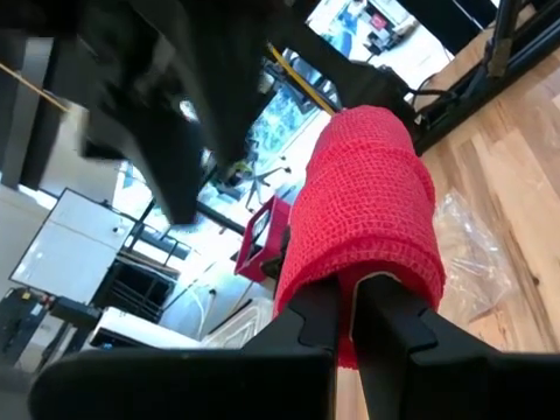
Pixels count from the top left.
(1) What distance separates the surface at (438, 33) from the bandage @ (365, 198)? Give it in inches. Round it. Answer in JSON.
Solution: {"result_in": 35}
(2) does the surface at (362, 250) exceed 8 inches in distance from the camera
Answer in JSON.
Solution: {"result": false}
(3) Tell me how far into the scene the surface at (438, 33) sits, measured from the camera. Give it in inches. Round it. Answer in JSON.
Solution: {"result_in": 33}
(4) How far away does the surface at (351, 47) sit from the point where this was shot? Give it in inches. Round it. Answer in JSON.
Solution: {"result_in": 121}
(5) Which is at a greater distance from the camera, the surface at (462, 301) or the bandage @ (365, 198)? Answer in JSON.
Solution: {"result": "surface at (462, 301)"}
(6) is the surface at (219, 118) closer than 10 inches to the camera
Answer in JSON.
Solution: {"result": true}
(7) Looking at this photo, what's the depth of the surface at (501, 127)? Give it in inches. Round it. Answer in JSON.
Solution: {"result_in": 18}
